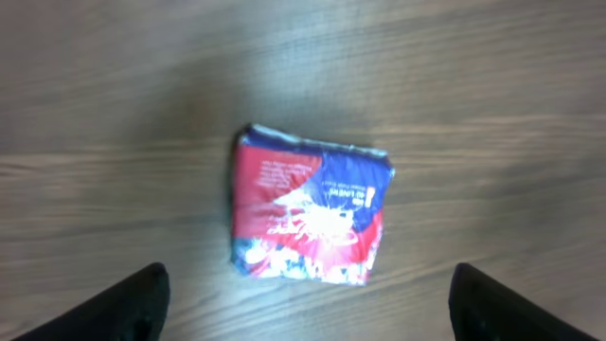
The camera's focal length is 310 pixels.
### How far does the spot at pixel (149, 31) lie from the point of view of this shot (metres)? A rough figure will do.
0.25 m from the camera.

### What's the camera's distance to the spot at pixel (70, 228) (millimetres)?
It's roughly 282 mm from the lens.

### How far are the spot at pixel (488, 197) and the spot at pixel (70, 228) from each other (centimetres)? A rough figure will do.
Approximately 43 cm.

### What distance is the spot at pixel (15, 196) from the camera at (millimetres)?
It's roughly 268 mm from the lens.

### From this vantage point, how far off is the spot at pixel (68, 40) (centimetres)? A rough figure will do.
24 cm, roughly.

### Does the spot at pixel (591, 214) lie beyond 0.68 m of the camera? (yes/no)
No

